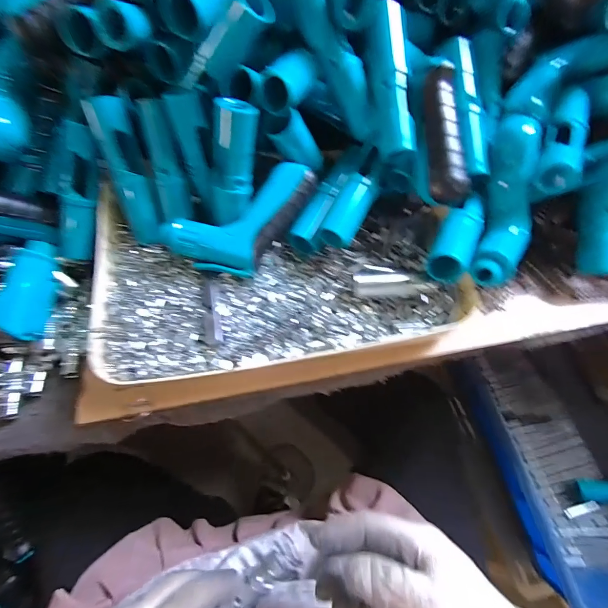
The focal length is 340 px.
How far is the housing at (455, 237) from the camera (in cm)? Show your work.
Endpoints: (475, 192), (442, 282)
Actual size ≈ 8.0 cm
Size in the image = √((475 - 442)² + (282 - 192)²) = 96 px
Depth = focal length · actual size / size in the image = 340 · 8.0 / 96 = 28.3 cm
